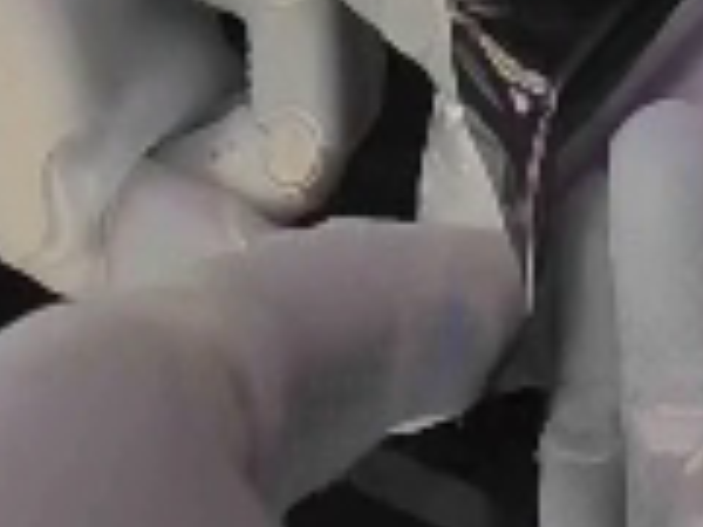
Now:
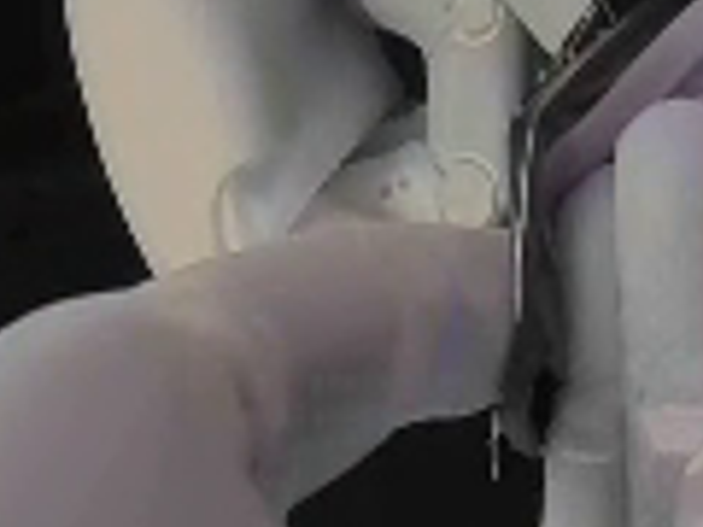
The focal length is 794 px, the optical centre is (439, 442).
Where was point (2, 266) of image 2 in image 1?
out of view
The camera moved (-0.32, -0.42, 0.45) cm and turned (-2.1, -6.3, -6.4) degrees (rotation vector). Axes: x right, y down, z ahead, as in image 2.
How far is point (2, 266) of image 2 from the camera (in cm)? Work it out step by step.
Match in image 1: out of view, so can't triangulate
Estimated depth: about 114.1 cm
